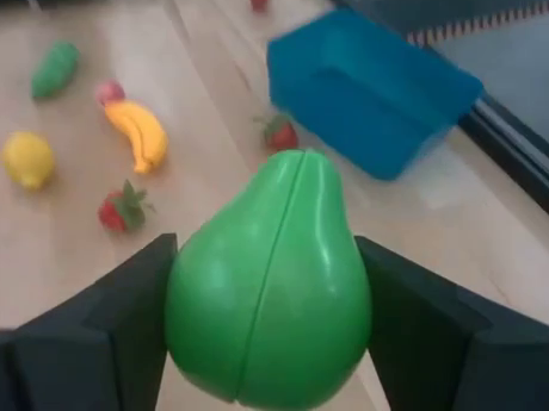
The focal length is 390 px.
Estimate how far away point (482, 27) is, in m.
2.15
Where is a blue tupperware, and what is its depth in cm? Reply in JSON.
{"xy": [368, 89], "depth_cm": 46.2}
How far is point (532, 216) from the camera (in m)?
0.36
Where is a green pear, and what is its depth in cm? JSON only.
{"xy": [267, 301], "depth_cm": 7.7}
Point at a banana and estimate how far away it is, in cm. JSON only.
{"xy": [135, 120], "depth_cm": 38.2}
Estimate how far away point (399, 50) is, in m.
0.42
